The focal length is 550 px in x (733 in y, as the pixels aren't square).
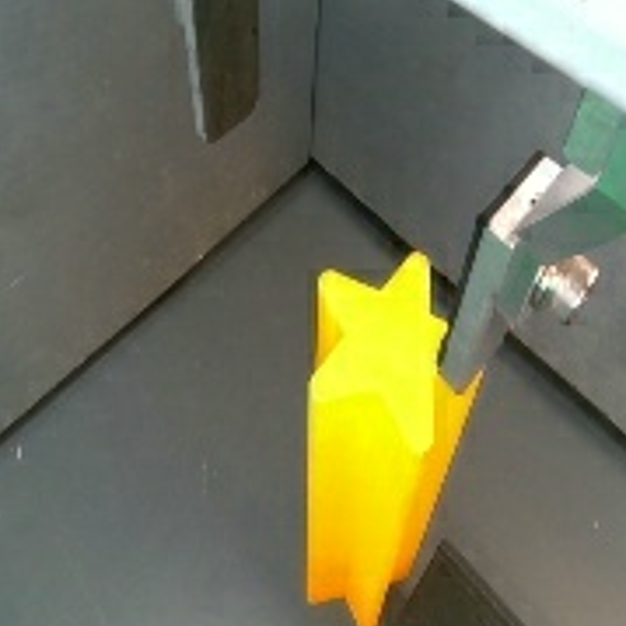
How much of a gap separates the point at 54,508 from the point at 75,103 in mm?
175

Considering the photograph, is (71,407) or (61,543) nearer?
(61,543)

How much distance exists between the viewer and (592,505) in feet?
0.980

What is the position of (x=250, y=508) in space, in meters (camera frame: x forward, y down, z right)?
(0.294, 0.080, -0.034)

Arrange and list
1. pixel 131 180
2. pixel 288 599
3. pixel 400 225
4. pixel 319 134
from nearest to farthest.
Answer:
pixel 288 599 → pixel 131 180 → pixel 400 225 → pixel 319 134

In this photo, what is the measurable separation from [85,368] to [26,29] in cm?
15.0

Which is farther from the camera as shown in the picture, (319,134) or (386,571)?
(319,134)

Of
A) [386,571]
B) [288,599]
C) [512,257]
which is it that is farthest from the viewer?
[288,599]

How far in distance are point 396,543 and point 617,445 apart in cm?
19.3

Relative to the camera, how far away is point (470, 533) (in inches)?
11.41

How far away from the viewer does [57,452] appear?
12.06 inches

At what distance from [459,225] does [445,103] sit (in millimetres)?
58

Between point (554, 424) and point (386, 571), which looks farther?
point (554, 424)

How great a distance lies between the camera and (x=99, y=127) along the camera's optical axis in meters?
0.326

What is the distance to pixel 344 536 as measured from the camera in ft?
0.729

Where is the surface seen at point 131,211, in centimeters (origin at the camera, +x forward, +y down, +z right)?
(33.9, -4.7, -11.3)

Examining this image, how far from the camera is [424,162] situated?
1.152 feet

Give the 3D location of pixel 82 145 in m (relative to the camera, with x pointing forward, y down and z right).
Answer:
(0.321, -0.075, -0.137)

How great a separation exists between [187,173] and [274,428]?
13.9 cm

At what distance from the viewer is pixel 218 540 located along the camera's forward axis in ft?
0.936

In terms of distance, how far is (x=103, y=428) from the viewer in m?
0.314

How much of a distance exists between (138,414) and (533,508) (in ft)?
0.741

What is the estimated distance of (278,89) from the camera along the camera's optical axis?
38.3cm
